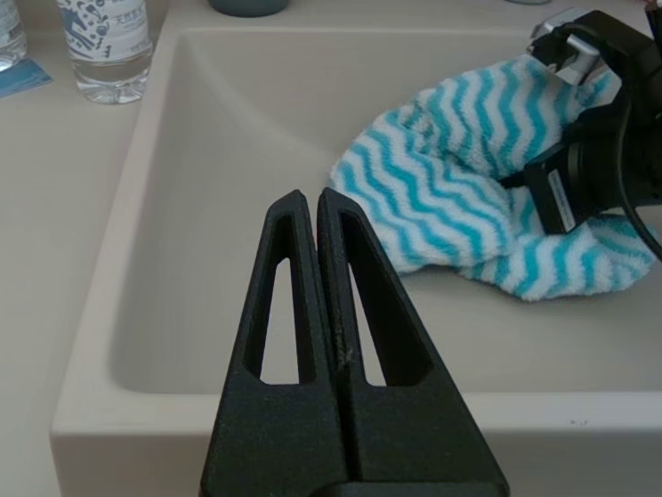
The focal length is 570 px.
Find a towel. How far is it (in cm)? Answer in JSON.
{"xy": [446, 175], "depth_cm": 37.2}
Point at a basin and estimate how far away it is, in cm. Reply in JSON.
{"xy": [243, 130], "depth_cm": 45.8}
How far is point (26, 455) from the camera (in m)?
0.25
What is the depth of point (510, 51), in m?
0.45
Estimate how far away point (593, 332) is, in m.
0.37
